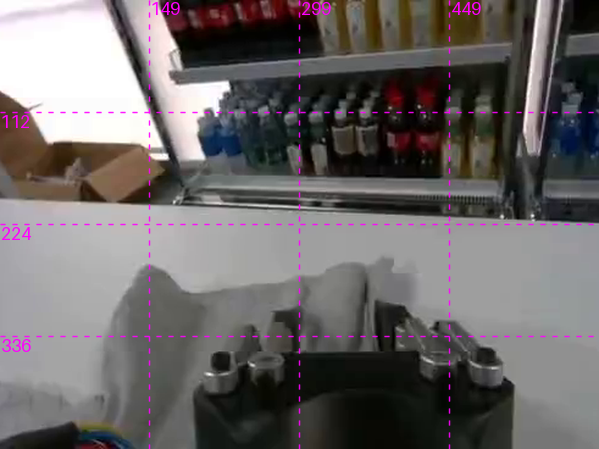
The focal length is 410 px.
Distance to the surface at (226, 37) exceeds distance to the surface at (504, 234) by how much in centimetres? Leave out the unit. 82.5
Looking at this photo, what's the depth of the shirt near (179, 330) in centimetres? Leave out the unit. 23.8
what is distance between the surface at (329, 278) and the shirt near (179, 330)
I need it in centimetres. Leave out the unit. 9.2
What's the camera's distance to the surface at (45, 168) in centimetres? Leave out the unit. 245.6
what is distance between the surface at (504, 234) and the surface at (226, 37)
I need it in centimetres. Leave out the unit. 101.8
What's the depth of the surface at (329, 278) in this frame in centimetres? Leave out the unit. 24.5
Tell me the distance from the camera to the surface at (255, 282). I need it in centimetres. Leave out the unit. 27.3
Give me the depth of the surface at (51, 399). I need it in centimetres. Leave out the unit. 23.0
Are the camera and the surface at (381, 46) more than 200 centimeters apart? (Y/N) N
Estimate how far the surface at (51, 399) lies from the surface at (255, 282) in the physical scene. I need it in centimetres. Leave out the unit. 12.9
